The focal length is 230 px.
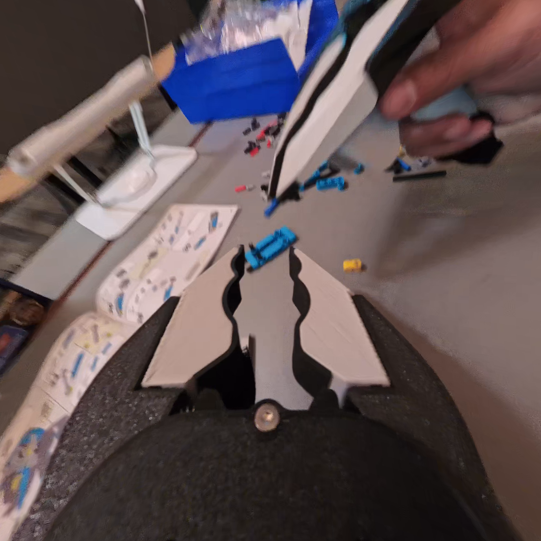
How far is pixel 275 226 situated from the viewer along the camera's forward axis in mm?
265

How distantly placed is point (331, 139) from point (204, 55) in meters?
0.503

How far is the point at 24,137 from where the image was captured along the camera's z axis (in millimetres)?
247

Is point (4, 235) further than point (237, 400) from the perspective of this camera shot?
Yes

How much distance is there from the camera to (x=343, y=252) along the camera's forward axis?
8.64 inches

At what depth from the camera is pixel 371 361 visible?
0.223 ft

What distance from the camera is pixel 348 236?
227 millimetres

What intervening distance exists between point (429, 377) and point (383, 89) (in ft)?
0.380

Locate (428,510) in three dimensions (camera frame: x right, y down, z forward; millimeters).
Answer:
(27, 42, 39)

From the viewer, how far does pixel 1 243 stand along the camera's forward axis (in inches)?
85.94

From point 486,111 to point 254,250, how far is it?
0.658 feet

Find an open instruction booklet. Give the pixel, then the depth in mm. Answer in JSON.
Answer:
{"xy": [164, 263], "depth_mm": 278}

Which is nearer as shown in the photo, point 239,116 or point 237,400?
point 237,400

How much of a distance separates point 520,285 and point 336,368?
7.34 inches

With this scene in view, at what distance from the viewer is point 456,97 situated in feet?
0.447

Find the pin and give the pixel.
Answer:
(270,206)

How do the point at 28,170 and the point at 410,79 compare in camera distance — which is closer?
the point at 410,79

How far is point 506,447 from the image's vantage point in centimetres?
12.5

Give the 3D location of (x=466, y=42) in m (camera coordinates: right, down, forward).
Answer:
(0.092, -0.107, 0.106)
